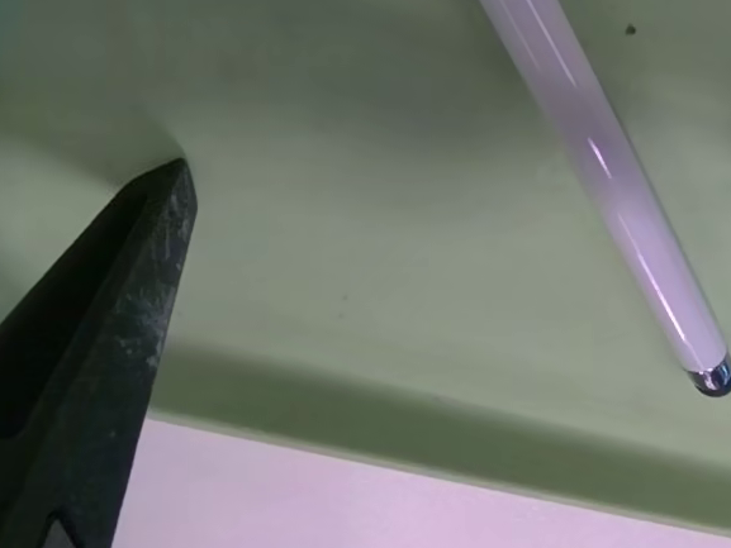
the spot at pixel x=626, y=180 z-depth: 11.7 centimetres
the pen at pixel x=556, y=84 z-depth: 10.8 centimetres
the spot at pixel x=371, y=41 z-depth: 11.0 centimetres
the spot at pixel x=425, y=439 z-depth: 15.8 centimetres
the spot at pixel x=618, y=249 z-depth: 13.3 centimetres
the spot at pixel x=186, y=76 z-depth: 11.4 centimetres
